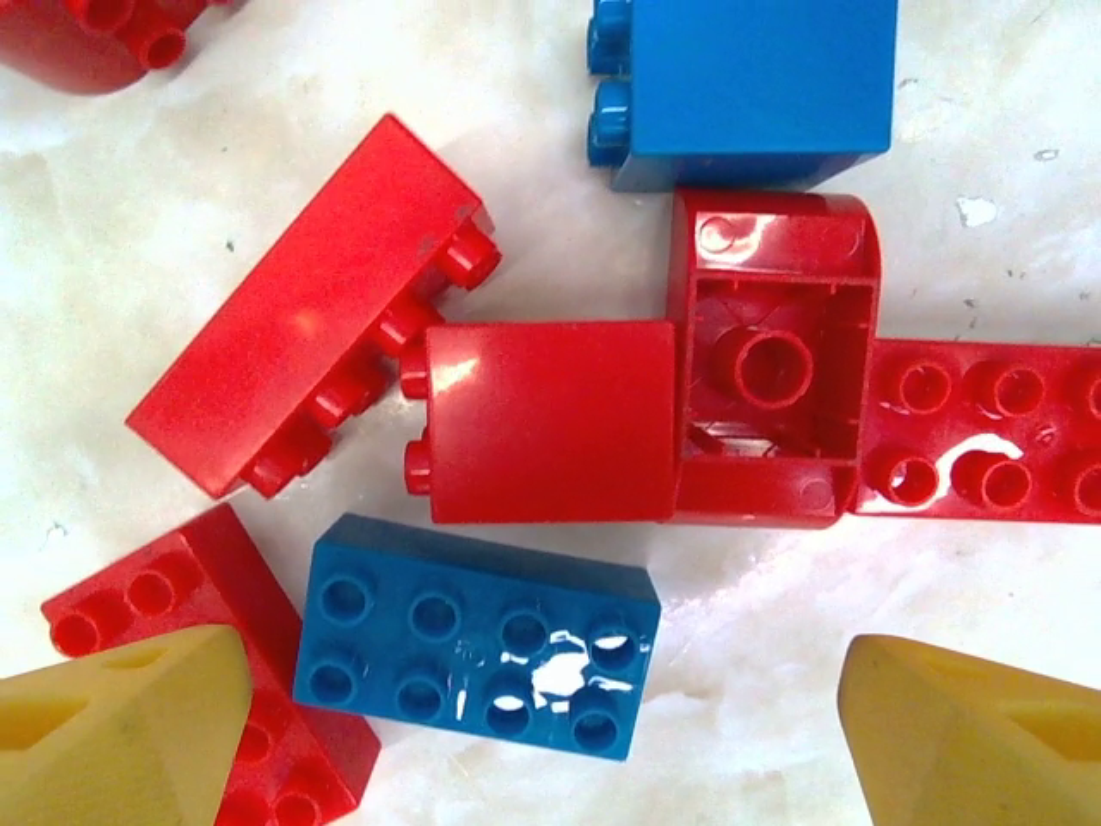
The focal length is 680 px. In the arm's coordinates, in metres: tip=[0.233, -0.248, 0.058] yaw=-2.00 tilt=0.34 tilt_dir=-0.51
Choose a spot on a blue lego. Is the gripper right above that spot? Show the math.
Blue lego: at (465, 635)
Where the gripper would land: (540, 598)
Error right in the picture ≈ -0.013 m
Error up in the picture ≈ -0.007 m
Picture right, in the arm's axes = (cos(yaw), sin(yaw)) = (cos(-2.00), sin(-2.00)) = (-0.416, -0.909)
Picture up, in the arm's axes = (-sin(yaw), cos(yaw)) = (0.909, -0.416)
Move = error right × picture right + error up × picture up = -0.013 × (-0.416, -0.909) + (-0.007) × (0.909, -0.416) = (-0.001, 0.015) m
Goal = tip + move = (0.233, -0.248) + (-0.001, 0.015) = (0.232, -0.233) m
Distance to move = √((-0.001)² + 0.015²) = 0.015 m
Lined up (within 0.02 m)? 0.015 < 0.02, so yes
